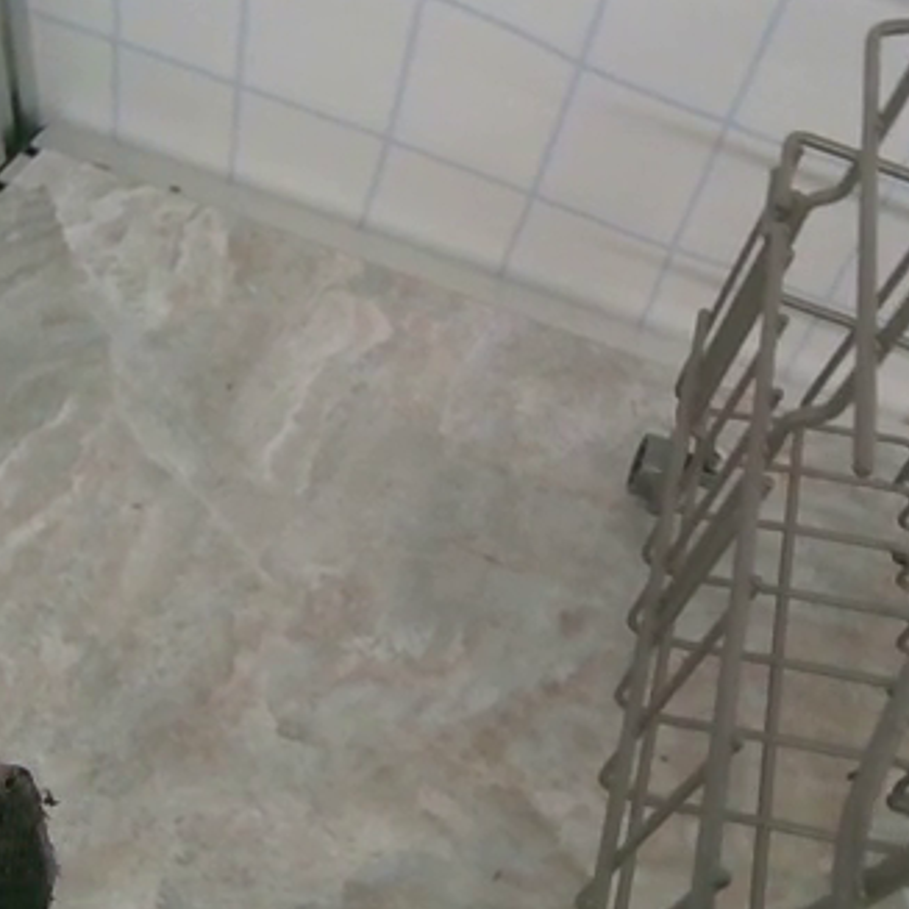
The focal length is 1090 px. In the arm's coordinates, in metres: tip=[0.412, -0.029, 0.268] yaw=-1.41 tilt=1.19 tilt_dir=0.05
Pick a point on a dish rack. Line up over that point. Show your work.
Dish rack: pixel (899, 657)
Going straight down, the gripper lands: below the picture
Error right in the picture ~ 0.211 m
Error up in the picture ~ 0.183 m
Picture right, in the arm's axes = (cos(yaw), sin(yaw)) = (cos(-1.41), sin(-1.41)) = (0.160, -0.987)
Picture up, in the arm's axes = (-sin(yaw), cos(yaw)) = (0.987, 0.160)
Move = error right * picture right + error up * picture up = 0.211 * (0.160, -0.987) + 0.183 * (0.987, 0.160) = (0.214, -0.179) m
New position = tip + move = (0.412, -0.029) + (0.214, -0.179) = (0.626, -0.208) m
Length of the move = sqrt(0.214**2 + (-0.179)**2) = 0.279 m
Lined up already (within 0.02 m)? 0.279 >= 0.02, so no
